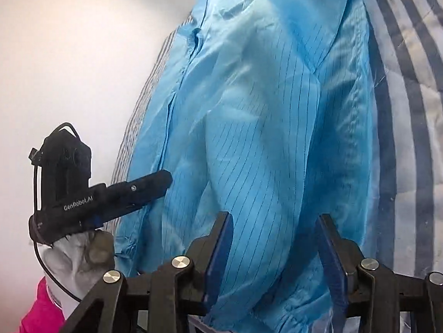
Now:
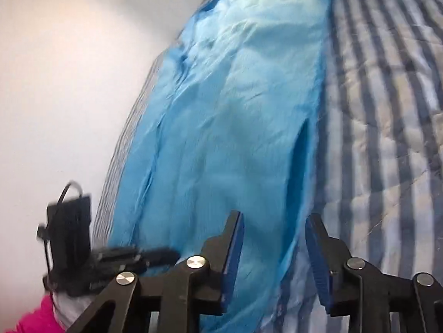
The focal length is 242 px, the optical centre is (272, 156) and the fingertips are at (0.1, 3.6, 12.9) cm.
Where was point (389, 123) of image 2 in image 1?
out of view
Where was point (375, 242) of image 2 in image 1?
out of view
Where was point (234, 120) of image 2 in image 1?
[256, 93]
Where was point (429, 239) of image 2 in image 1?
out of view
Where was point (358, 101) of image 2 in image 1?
[425, 63]
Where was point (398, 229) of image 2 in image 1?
out of view
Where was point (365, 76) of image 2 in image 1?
[427, 35]
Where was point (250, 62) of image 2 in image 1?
[273, 28]
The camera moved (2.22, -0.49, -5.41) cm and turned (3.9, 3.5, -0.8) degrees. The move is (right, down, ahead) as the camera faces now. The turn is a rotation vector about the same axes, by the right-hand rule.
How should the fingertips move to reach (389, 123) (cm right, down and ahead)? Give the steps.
Same point in image 1: out of view, so can't triangulate
Estimated depth ≈ 17.3 cm
Right of the camera ≈ 9.2 cm
Down from the camera ≈ -2.6 cm
Offset = (right, down, depth) − fingertips = (9.2, -2.6, 17.3) − (0.1, 3.6, 12.9) = (9.1, -6.2, 4.4) cm
Between the fingers? no
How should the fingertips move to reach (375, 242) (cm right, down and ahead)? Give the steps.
Same point in image 1: out of view, so can't triangulate
Estimated depth ≈ 14.4 cm
Right of the camera ≈ 6.9 cm
Down from the camera ≈ 5.8 cm
Offset = (right, down, depth) − fingertips = (6.9, 5.8, 14.4) − (0.1, 3.6, 12.9) = (6.8, 2.2, 1.5) cm
Between the fingers? no
